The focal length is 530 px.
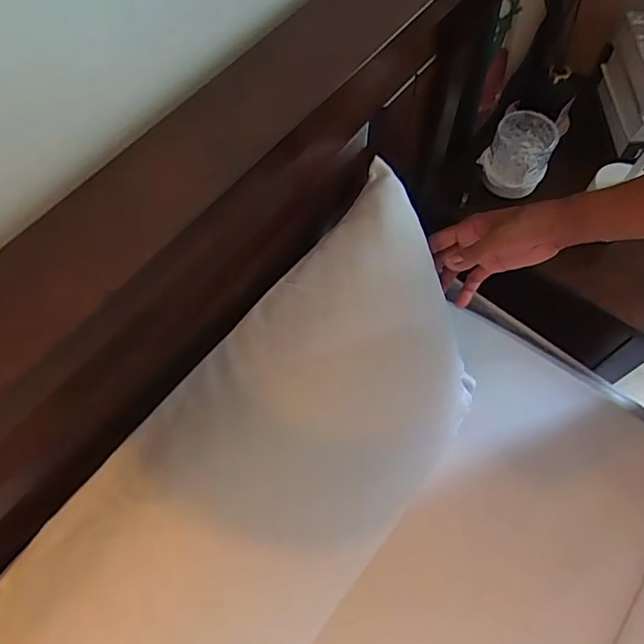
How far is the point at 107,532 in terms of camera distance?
33.5cm

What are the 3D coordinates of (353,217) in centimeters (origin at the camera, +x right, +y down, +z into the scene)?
(2.7, -9.1, 46.2)

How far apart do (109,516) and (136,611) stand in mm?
61

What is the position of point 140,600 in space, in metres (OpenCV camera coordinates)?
(-0.114, 0.176, 0.333)

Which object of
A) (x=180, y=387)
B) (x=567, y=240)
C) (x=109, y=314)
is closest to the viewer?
(x=109, y=314)

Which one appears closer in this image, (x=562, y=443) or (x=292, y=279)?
(x=292, y=279)

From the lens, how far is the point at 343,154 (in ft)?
1.483

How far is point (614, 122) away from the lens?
867 mm

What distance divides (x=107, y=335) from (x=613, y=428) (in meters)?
0.674

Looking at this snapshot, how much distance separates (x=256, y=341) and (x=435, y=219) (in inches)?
18.46

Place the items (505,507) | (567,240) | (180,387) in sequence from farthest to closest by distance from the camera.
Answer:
1. (505,507)
2. (567,240)
3. (180,387)

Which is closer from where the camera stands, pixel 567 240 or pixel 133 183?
pixel 133 183

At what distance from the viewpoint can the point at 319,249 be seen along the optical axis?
0.457 metres

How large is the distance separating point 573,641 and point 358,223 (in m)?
0.531

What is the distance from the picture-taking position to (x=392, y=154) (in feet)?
1.743

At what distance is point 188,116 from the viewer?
0.311m

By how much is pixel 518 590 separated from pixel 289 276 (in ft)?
1.561

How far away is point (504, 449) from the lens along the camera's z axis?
0.678 meters

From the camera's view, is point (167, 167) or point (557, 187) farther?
point (557, 187)

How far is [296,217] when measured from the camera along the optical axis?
0.443 meters

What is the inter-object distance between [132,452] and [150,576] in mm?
82

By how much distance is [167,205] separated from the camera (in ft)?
0.938

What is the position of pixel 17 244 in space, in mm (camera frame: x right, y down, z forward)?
(-161, -41, 279)
